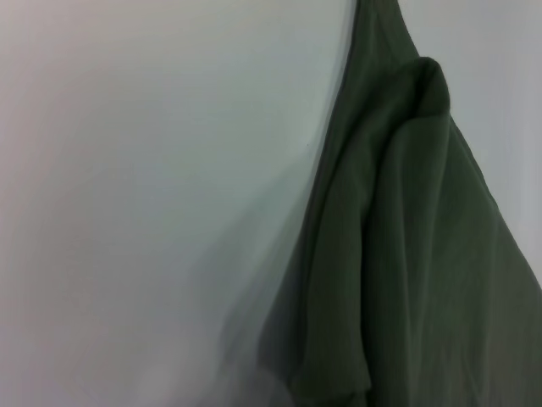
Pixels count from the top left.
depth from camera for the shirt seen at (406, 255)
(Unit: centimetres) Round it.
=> 23
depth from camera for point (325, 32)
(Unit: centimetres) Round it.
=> 22
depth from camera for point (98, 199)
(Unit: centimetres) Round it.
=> 13
